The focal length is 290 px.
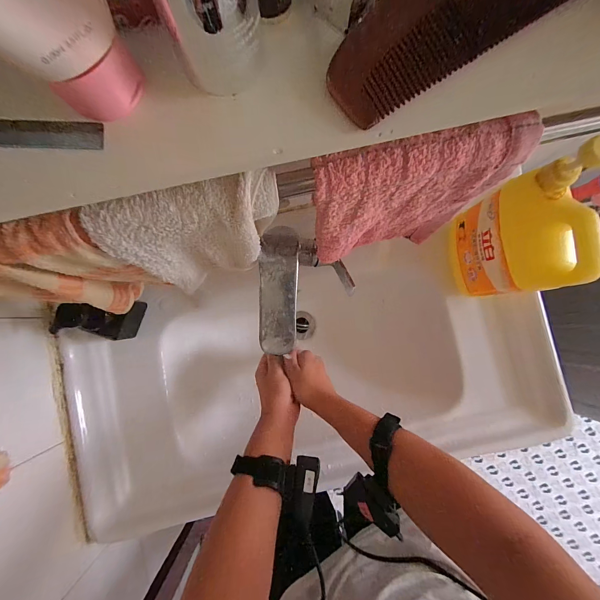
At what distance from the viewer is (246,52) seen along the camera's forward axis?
0.401 feet

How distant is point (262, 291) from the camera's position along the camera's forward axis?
29.6cm

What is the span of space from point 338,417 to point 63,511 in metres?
0.43

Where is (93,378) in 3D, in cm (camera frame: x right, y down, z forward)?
(-35.3, 13.4, 49.1)

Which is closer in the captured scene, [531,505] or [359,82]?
[359,82]

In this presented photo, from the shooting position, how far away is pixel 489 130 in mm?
208

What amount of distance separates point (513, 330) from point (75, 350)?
74.7 centimetres

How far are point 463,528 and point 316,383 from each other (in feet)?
0.77

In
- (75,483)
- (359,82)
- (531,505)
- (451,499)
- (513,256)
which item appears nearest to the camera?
(359,82)

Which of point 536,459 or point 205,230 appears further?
point 536,459

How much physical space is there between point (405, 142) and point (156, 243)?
0.20m

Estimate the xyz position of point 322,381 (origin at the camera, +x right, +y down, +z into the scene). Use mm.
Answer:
(35, 127, 450)

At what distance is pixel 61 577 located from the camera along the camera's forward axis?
1.327 feet

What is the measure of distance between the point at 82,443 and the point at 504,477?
1.41 m

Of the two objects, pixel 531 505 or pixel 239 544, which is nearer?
pixel 239 544

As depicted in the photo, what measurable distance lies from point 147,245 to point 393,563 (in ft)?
1.74

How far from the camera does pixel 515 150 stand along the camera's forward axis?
214 millimetres

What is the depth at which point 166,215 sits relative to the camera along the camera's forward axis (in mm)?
203

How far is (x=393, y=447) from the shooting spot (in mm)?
350

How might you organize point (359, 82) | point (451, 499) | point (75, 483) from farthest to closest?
1. point (75, 483)
2. point (451, 499)
3. point (359, 82)

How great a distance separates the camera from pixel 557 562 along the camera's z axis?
23.9 centimetres

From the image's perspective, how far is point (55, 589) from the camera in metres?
0.40

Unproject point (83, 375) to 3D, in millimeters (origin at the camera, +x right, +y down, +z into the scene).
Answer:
(-363, 127, 482)
